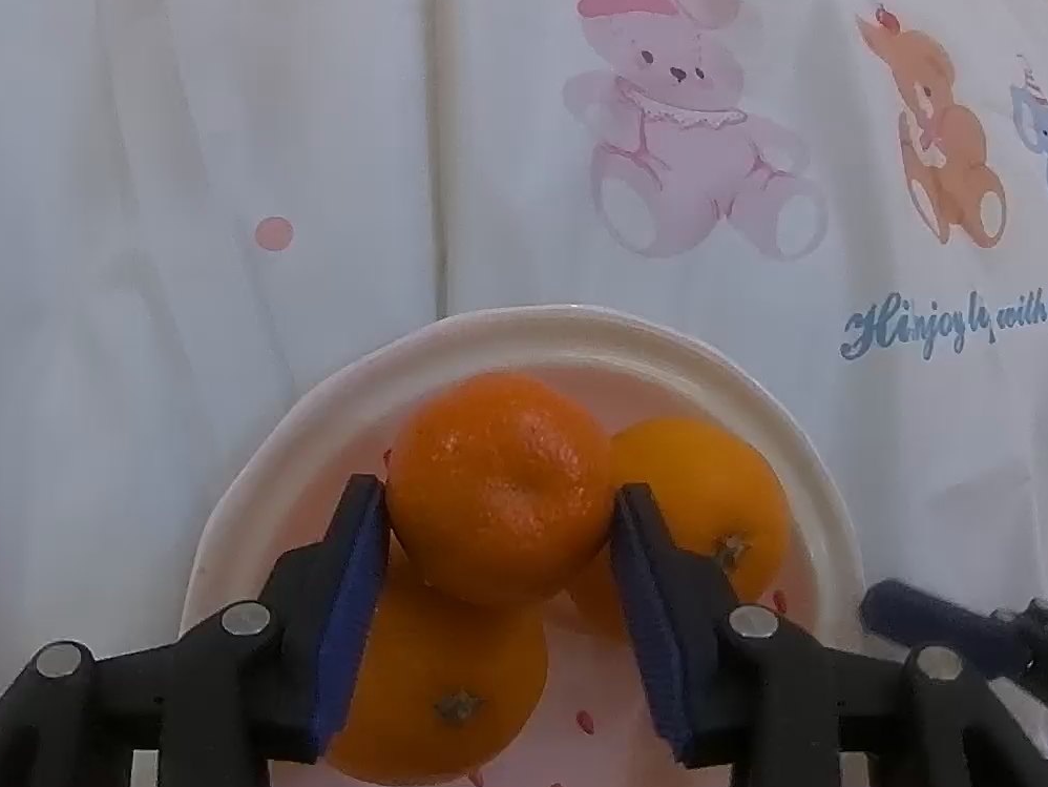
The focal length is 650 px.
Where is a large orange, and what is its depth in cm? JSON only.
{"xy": [501, 492], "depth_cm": 10.2}
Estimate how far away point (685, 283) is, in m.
0.205
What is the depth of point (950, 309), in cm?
23.8
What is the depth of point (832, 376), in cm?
21.1
